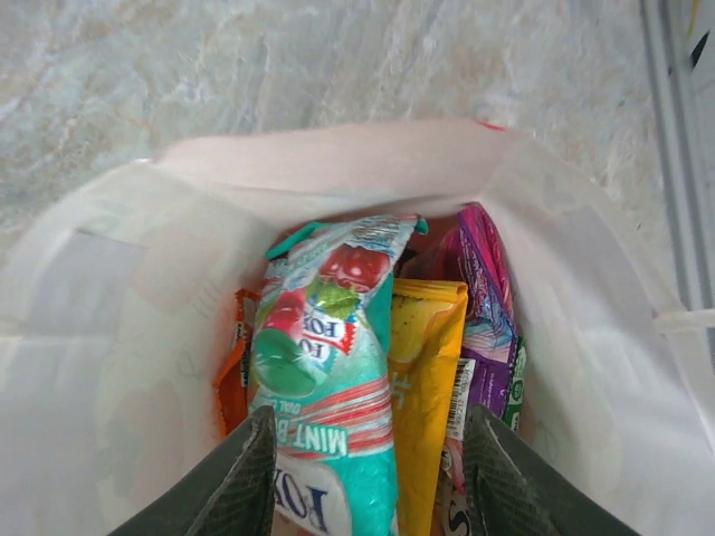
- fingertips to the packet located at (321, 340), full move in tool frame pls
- left 2.0 centimeters, down 3.3 centimeters, forward 7.9 centimeters
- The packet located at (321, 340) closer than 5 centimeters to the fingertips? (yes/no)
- no
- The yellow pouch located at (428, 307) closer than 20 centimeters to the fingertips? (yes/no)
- yes
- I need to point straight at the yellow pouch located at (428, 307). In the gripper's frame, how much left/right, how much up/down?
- right 2.8 centimeters, down 3.3 centimeters
